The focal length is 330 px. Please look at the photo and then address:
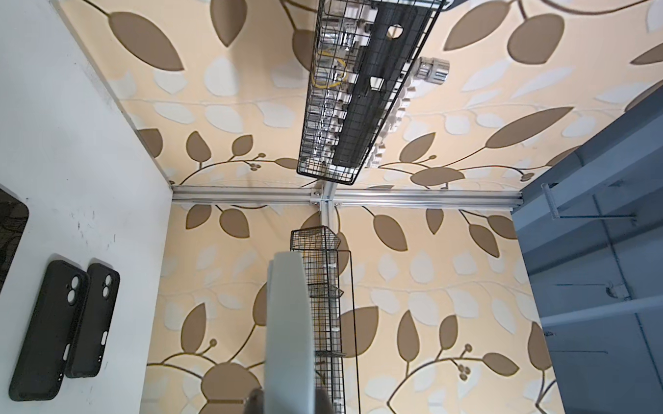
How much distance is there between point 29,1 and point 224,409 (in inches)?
28.95

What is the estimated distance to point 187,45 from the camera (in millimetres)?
487

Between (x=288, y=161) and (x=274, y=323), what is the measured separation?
719mm

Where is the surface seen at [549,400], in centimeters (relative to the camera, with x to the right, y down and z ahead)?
(48.7, 41.4, 80.0)

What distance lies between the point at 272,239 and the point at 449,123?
1.592ft

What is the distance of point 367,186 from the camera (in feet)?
2.985

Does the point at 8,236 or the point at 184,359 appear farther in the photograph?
the point at 184,359

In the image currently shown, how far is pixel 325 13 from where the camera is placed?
1.000 feet

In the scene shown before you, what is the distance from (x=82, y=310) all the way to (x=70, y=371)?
0.242ft

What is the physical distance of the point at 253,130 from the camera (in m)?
0.672

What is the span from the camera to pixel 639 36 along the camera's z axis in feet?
1.819

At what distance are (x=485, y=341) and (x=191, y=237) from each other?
2.533ft

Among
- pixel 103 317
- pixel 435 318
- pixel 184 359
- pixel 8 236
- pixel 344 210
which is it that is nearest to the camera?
pixel 8 236

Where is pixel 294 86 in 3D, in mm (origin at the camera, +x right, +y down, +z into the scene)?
(-69, -196, 580)

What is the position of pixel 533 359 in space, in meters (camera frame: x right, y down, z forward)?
(0.470, 0.341, 0.835)

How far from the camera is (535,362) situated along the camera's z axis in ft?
2.733

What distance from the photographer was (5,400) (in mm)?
292

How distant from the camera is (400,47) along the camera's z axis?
327mm

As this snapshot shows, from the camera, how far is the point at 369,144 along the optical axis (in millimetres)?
440

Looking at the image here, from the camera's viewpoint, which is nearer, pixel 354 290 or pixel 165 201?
pixel 165 201

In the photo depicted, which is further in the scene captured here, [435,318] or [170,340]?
[435,318]

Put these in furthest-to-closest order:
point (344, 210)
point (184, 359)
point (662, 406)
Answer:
1. point (662, 406)
2. point (344, 210)
3. point (184, 359)

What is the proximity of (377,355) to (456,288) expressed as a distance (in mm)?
267
